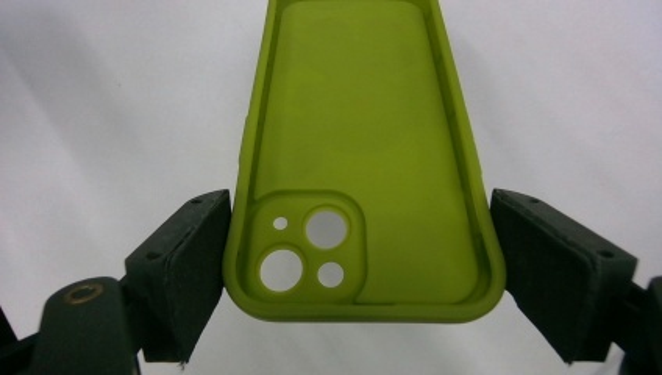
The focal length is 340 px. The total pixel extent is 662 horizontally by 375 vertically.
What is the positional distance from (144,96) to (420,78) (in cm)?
17.1

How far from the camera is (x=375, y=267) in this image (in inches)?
3.54

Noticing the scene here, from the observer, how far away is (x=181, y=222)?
75 mm

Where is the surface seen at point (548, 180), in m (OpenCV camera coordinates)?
(0.131, -0.004, 0.202)

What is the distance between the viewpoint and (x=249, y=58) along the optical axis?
0.219m

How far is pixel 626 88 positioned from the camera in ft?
0.702

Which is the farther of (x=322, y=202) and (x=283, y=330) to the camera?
(x=283, y=330)

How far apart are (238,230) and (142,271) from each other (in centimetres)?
2.9

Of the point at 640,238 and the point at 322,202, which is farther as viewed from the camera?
the point at 640,238

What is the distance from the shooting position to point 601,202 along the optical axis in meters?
0.199

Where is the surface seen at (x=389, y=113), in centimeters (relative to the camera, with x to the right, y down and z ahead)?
(2.3, -2.8, 12.9)

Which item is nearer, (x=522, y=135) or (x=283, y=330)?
(x=283, y=330)

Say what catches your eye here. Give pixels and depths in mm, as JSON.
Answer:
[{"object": "green phone case", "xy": [363, 157], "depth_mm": 112}]

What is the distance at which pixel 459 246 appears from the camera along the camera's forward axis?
3.68 inches

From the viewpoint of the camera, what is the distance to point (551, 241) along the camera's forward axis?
7.0cm

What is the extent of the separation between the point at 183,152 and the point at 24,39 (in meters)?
0.136

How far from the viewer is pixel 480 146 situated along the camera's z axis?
20.6 cm

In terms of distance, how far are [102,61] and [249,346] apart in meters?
0.200
